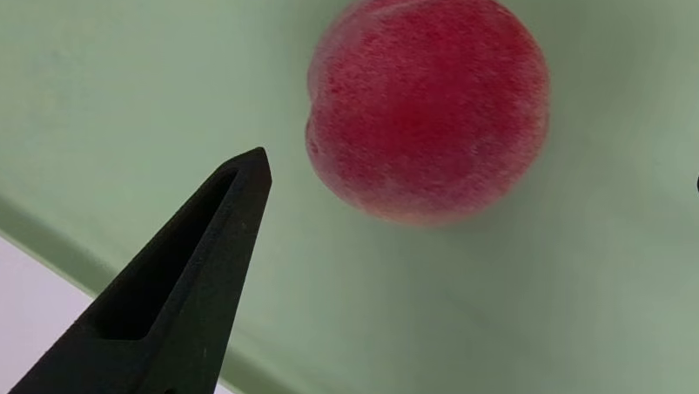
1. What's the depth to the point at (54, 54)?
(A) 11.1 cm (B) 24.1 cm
(B) 24.1 cm
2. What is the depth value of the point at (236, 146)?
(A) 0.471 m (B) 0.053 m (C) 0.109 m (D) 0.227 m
(D) 0.227 m
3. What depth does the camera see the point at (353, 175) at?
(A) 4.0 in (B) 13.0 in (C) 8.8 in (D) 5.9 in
(D) 5.9 in
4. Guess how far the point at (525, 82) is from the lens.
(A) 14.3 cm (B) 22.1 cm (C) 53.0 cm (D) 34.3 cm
(A) 14.3 cm
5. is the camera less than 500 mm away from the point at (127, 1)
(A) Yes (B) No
(A) Yes
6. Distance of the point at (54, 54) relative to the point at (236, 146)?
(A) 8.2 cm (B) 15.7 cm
(A) 8.2 cm
